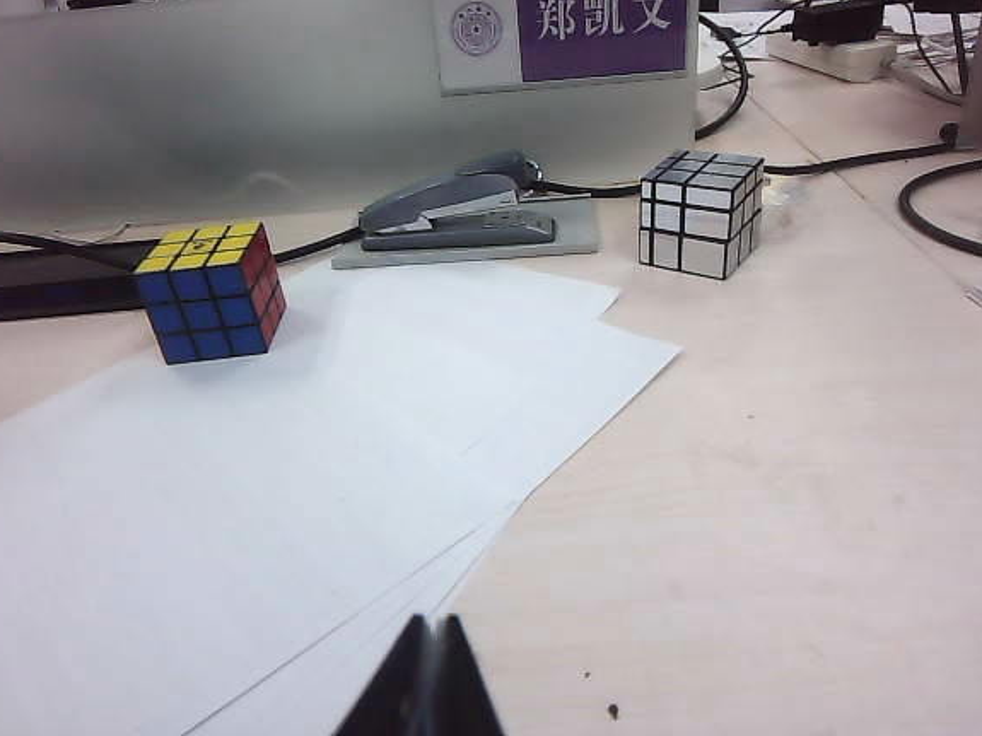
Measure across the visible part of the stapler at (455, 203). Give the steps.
Real span: about 5.0 cm
Edge pixels: (454, 172), (458, 247)
Span in the image = sqrt((458 - 454)^2 + (247 - 172)^2) = 75 px
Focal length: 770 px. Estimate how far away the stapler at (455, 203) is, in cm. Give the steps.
Distance from the camera = focal length * real span / span in the image = 770 * 5.0 / 75 = 51.3 cm
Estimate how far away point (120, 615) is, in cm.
28.6
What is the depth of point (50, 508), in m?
0.34
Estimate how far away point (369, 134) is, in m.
0.59
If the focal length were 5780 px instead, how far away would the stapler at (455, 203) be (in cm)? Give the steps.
Distance from the camera = focal length * real span / span in the image = 5780 * 5.0 / 75 = 385.3 cm
